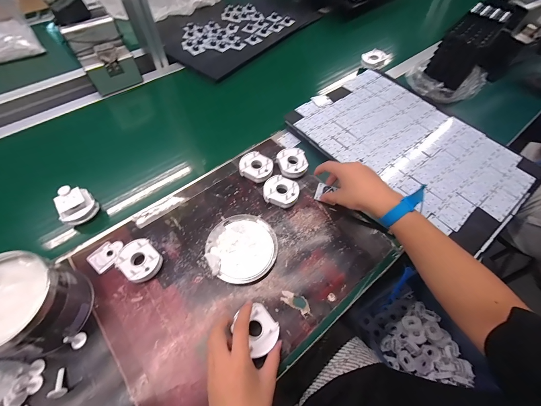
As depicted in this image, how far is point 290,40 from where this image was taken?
0.88m

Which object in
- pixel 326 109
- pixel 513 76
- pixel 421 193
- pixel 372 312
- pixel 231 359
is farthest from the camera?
pixel 372 312

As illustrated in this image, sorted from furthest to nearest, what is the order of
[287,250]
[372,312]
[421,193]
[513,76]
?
[372,312]
[513,76]
[287,250]
[421,193]

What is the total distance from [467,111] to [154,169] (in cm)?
120.6

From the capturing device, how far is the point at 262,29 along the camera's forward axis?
2.860 feet

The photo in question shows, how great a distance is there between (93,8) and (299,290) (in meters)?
0.86

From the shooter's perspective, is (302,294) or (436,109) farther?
(436,109)

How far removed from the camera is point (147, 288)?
42.7cm

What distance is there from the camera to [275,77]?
0.88 meters

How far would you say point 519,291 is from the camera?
125.6 centimetres

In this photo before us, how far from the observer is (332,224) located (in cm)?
49.6

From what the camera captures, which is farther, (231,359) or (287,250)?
(287,250)

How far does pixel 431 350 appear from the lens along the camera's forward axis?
1.01 metres

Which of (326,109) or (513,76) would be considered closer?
(326,109)

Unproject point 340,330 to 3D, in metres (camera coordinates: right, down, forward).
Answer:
(0.160, 0.292, 0.571)

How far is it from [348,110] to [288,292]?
47.1cm

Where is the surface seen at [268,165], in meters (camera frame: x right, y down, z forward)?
(-0.005, -0.079, 0.532)

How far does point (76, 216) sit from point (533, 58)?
1349 millimetres

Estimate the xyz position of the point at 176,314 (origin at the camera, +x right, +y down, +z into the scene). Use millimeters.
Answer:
(-154, 183, 409)

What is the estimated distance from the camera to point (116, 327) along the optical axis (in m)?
0.39

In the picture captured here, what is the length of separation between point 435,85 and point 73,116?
1.17 m

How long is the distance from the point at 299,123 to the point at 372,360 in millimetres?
556

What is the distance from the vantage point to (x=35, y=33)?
2.705ft
